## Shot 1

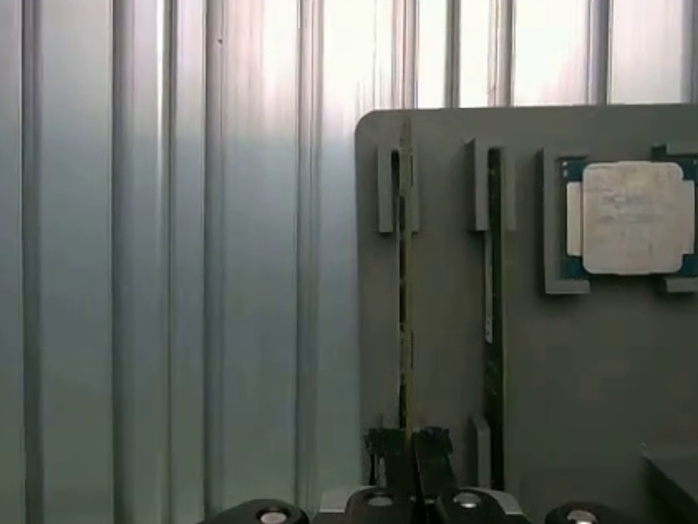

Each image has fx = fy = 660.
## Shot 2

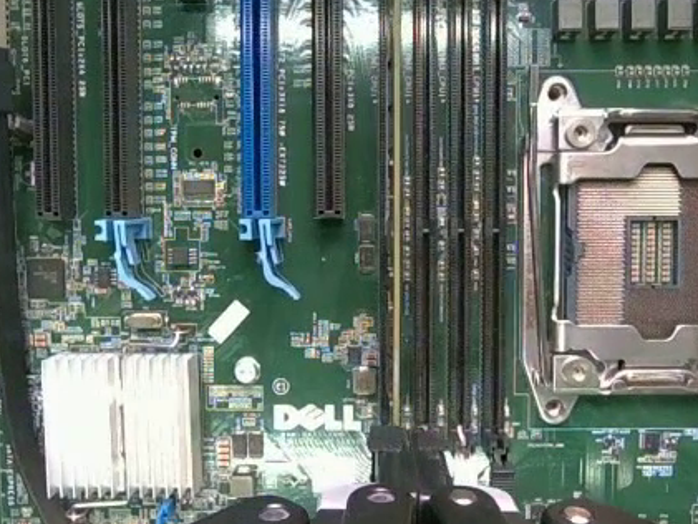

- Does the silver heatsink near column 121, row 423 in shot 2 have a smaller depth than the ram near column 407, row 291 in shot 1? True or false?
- True
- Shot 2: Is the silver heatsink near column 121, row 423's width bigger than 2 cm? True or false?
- True
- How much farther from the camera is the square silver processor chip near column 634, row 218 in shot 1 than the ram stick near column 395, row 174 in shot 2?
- 7.4 cm
